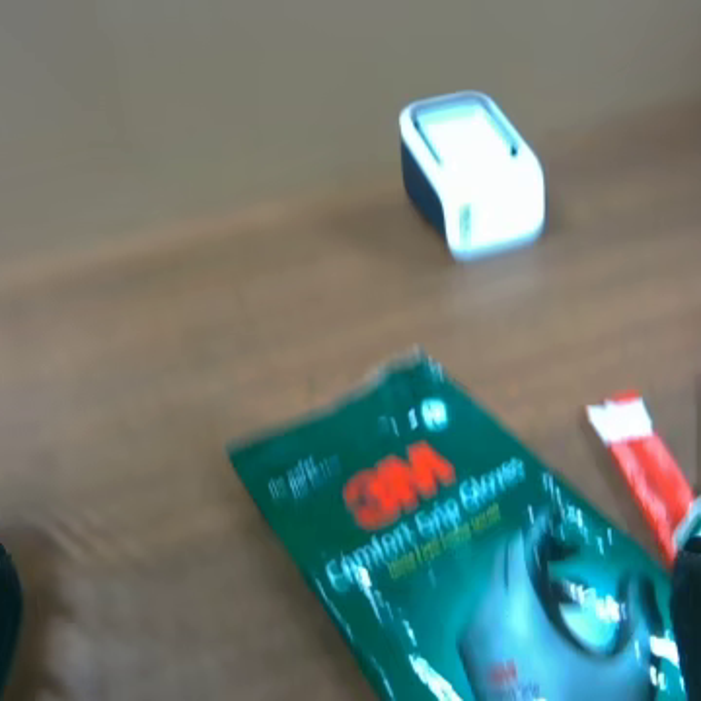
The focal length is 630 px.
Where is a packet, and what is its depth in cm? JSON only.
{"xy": [491, 594], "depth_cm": 27.4}
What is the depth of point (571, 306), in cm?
45.2
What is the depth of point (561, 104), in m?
0.686
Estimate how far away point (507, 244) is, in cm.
52.2
